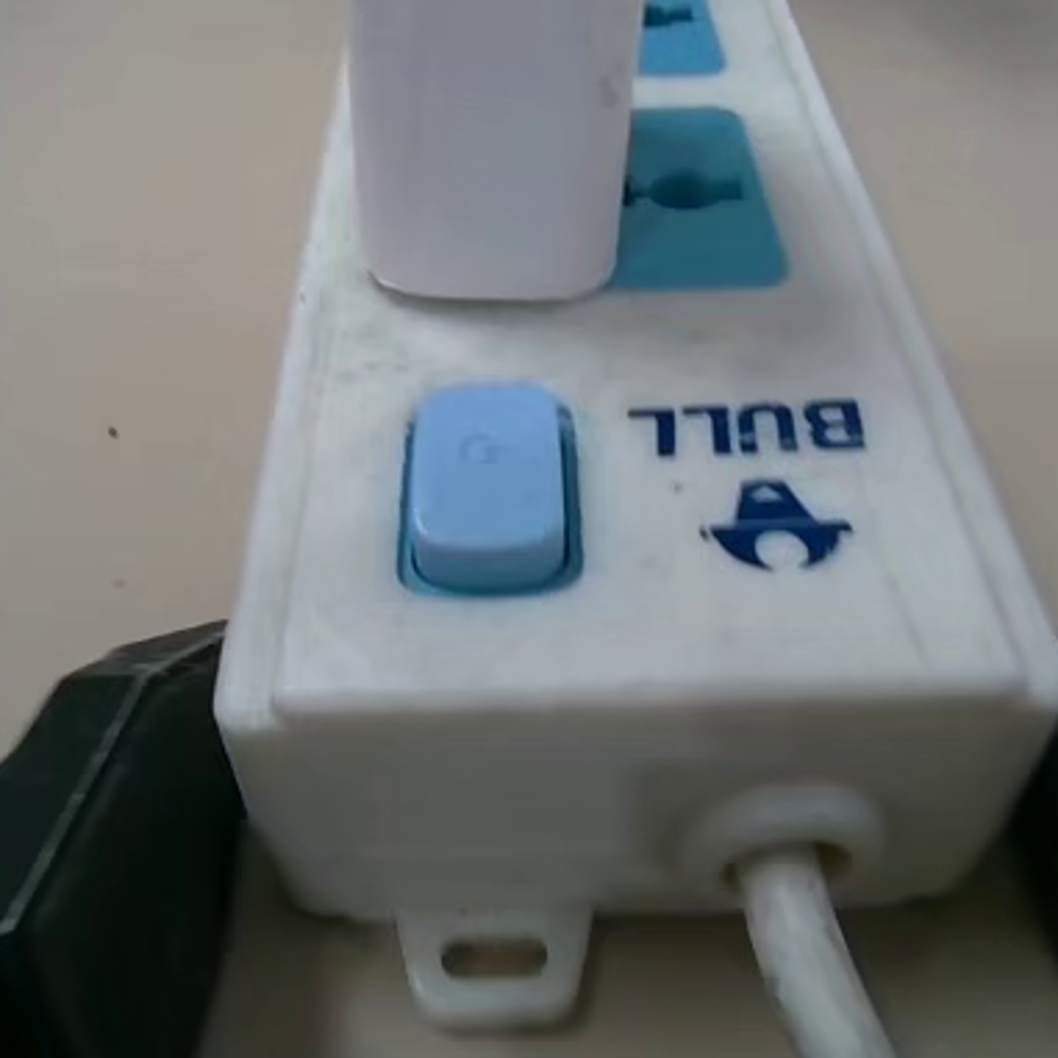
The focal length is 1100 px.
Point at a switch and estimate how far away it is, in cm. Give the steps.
Position in the image: (481, 481)
Opposite edges: (401, 490), (576, 490)
Span in pixels = 576 - 401 = 175 px
Physical span ~ 1.2 cm
Depth = focal length * physical span / span in pixels = 1100 * 1.2 / 175 = 7.5 cm
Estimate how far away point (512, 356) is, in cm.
9.0
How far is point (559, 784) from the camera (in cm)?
7.3
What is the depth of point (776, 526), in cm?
7.8
